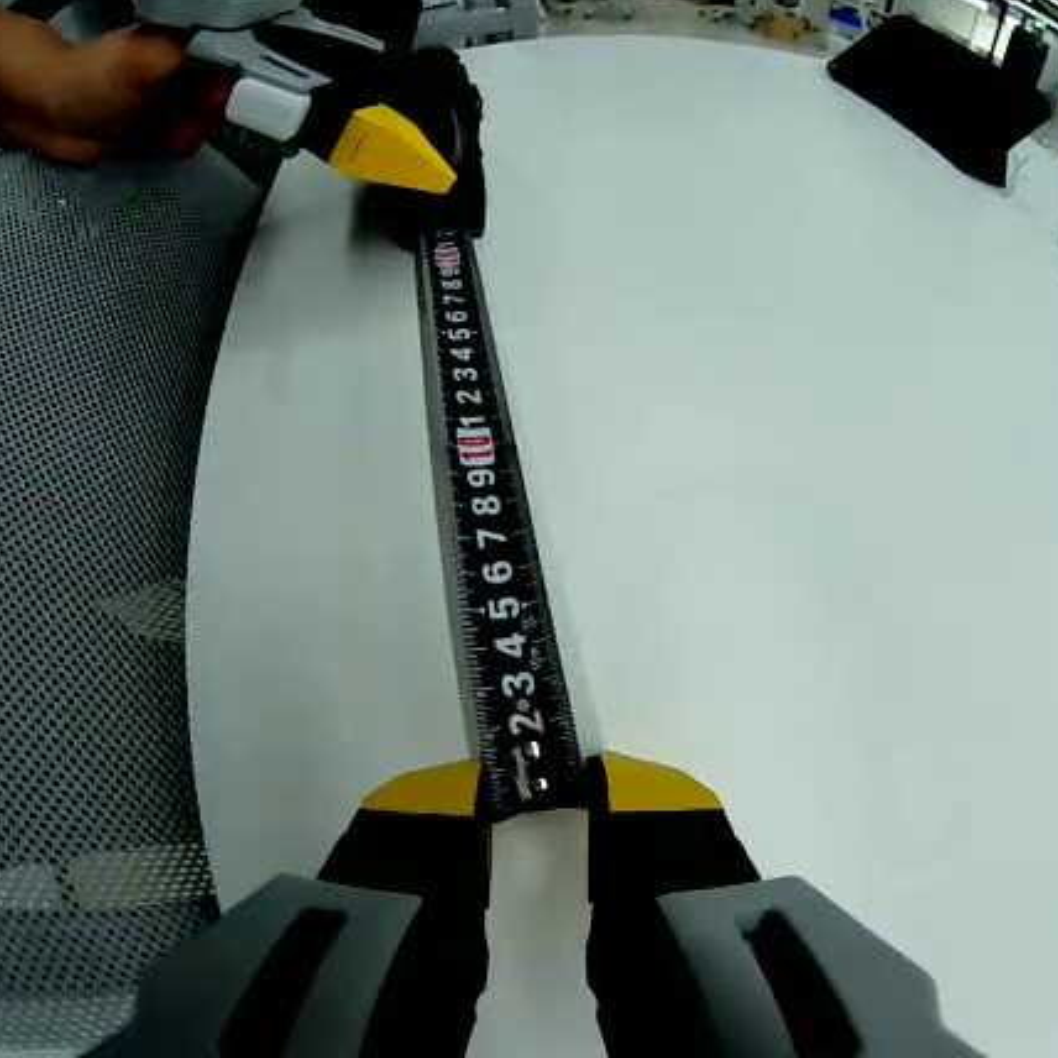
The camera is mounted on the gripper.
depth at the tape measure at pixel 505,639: 12 cm
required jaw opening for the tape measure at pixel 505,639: 2 cm
